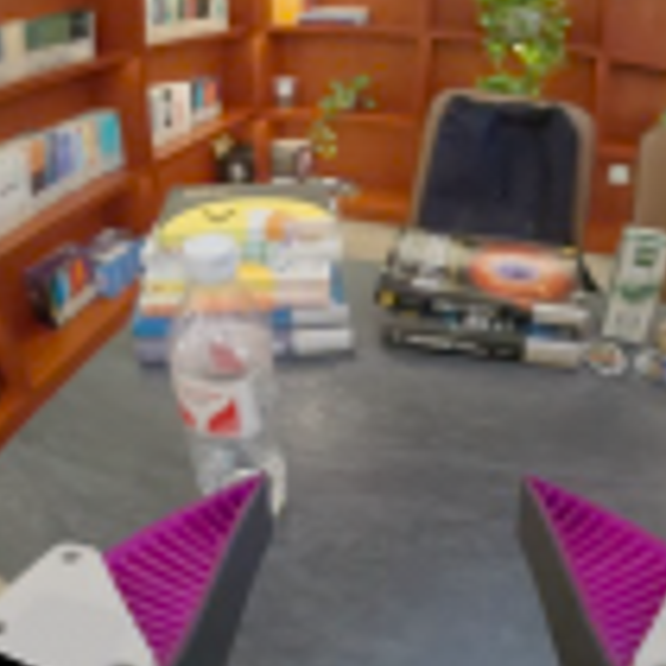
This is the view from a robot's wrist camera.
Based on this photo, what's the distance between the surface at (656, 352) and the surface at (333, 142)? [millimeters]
roughly 2297 millimeters
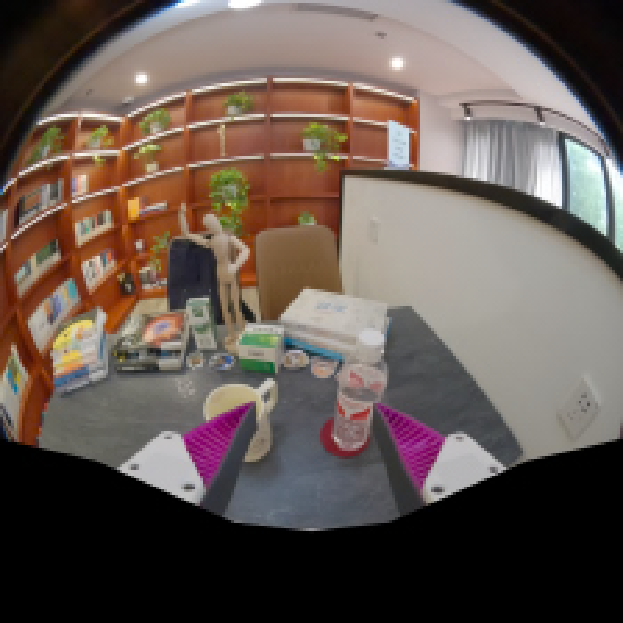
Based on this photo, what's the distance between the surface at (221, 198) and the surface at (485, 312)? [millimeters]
roughly 2321 millimeters
